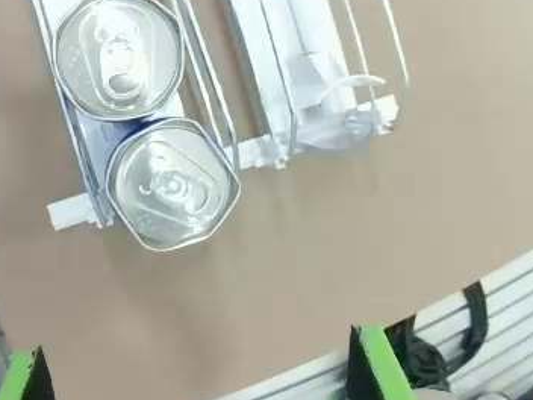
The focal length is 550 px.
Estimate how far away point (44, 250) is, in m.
0.350
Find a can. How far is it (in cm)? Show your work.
Position in the image: (120, 44)
Edges: (55, 55), (183, 55)
Apparent size = 183 - 55 = 128 px
Physical size ~ 4.9 cm
Distance = focal length * physical size / apparent size = 550 * 4.9 / 128 = 21.1 cm
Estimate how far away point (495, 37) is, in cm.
37.8
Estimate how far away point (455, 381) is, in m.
0.583
